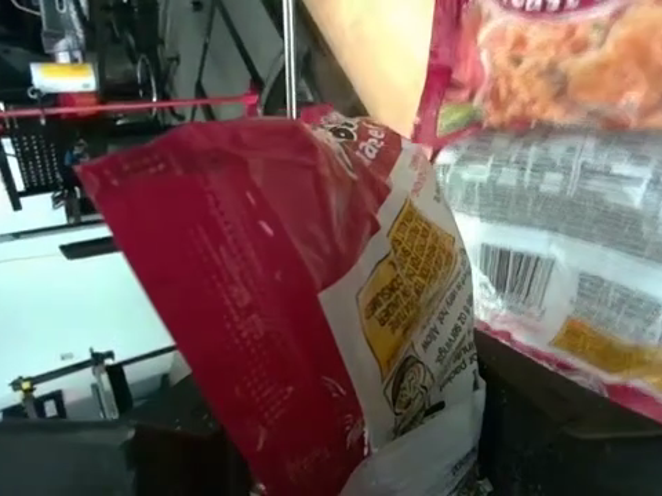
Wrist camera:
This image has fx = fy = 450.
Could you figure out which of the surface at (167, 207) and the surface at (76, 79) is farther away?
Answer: The surface at (76, 79)
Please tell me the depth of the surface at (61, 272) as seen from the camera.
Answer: 369.8 centimeters
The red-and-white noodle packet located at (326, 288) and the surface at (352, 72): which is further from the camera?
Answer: The surface at (352, 72)
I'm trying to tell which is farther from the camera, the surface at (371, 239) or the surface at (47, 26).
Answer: The surface at (47, 26)
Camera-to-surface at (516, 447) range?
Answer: 6.8 centimeters
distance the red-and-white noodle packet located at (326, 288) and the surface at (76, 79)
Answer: 211.2 centimeters
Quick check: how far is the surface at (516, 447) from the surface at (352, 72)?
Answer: 28.2 centimeters
